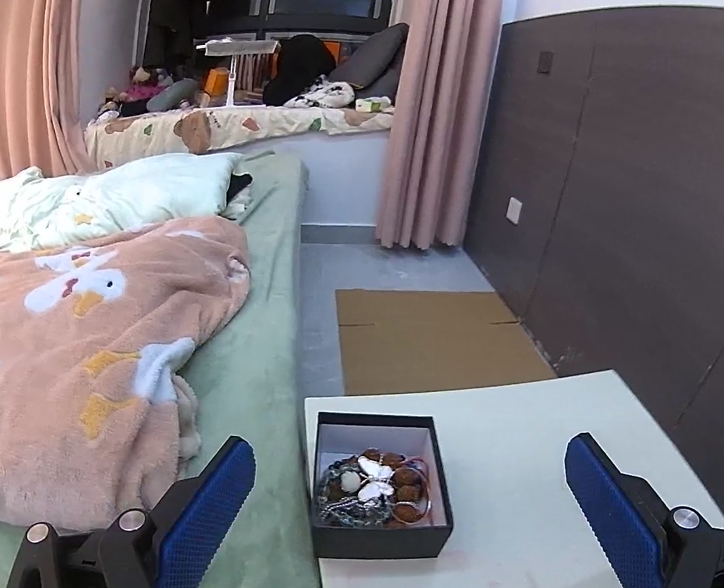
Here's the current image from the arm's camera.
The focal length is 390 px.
Q1. Is the surface at [76, 302] nearer to the point the photo was taken from than the black square box @ [382, 535]?
Options: Yes | No
A1. No

Q2. Is the dark panelled wall @ [693, 208] nearer to the point the photo was taken from than the bed @ [255, 367]?
Options: No | Yes
A2. No

Q3. Is the surface at [663, 239] nearer to the point the photo was taken from than the surface at [229, 422]?
Options: No | Yes
A3. No

Q4. Is the surface at [378, 108] nearer to the point the photo was taken from than the surface at [700, 262]?
Options: No | Yes
A4. No

